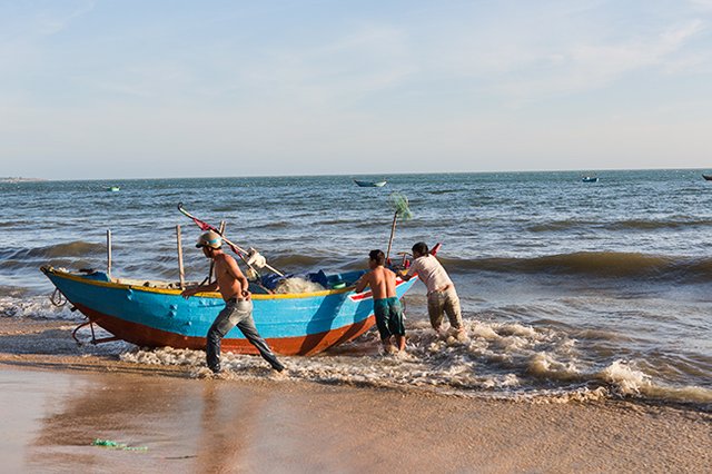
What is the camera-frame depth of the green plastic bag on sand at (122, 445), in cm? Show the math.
Edge pixels: (92, 441), (147, 449)
Physical size across the line of sight ≈ 38.5 cm
Apparent size = √((147 - 92)² + (449 - 441)²) = 56 px
Focal length ≈ 680 px
Depth = focal length · physical size / apparent size = 680 · 38.5 / 56 = 467.5 cm
